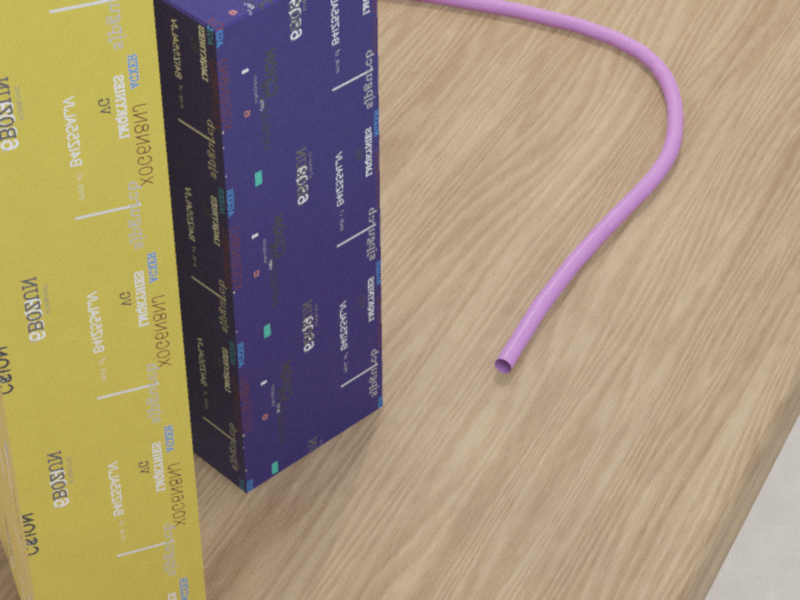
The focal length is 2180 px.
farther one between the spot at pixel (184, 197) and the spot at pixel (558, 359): the spot at pixel (558, 359)
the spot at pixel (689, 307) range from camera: 86 centimeters
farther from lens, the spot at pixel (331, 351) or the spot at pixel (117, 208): the spot at pixel (331, 351)
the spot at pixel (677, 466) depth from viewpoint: 79 centimeters
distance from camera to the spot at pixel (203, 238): 72 centimeters
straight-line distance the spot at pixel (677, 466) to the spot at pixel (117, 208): 27 centimeters
